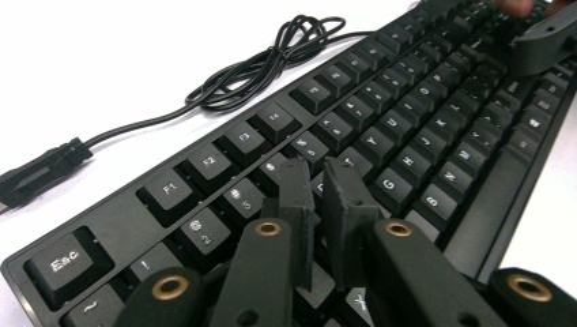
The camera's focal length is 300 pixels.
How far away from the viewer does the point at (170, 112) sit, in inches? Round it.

6

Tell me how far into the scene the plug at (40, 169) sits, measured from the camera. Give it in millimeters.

120

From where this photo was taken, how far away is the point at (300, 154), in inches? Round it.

5

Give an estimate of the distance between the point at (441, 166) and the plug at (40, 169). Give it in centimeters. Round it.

18

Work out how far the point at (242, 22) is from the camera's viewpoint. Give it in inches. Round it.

9

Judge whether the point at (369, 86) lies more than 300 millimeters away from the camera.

Nope

